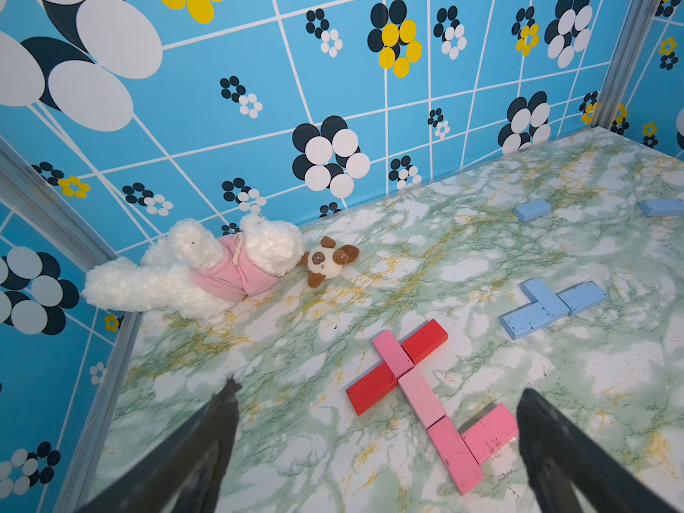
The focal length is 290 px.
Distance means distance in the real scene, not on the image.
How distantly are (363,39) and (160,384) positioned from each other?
1.993 feet

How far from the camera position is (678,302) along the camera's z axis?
353mm

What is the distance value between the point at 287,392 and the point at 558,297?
39.8 cm

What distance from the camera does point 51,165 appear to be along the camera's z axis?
0.492 metres

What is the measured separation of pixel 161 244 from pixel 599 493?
0.607 m

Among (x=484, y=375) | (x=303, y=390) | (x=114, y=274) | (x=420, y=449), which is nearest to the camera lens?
(x=420, y=449)

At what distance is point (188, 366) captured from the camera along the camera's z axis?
0.464 metres

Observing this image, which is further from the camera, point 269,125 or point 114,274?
point 269,125

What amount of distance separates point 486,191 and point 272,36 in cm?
48.7

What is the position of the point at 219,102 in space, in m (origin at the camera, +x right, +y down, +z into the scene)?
(-0.203, -0.243, 0.493)

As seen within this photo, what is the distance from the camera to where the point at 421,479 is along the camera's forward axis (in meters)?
0.311

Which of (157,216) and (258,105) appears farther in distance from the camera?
(157,216)

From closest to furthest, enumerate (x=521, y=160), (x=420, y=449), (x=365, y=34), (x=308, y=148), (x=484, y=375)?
1. (x=420, y=449)
2. (x=484, y=375)
3. (x=365, y=34)
4. (x=308, y=148)
5. (x=521, y=160)

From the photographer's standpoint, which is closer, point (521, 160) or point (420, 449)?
point (420, 449)

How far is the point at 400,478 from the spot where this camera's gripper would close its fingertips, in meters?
0.287

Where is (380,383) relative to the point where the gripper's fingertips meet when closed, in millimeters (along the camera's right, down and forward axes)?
(42, 105, 276)

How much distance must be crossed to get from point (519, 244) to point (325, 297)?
1.154ft

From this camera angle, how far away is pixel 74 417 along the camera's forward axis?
19.03 inches

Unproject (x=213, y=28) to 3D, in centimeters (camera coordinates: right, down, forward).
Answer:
(-18.8, -31.7, 43.1)

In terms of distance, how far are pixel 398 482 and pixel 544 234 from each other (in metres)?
0.437

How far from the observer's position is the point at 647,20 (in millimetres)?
551

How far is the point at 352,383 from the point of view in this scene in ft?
1.293

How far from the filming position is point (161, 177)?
0.546m

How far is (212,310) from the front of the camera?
1.557 feet

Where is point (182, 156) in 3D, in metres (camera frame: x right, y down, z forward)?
(-0.277, -0.168, 0.531)

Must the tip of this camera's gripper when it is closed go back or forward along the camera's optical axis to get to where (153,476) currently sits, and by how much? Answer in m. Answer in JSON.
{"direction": "back", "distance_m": 0.028}

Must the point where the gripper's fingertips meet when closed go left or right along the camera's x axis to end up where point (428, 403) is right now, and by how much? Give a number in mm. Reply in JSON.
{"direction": "right", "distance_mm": 94}
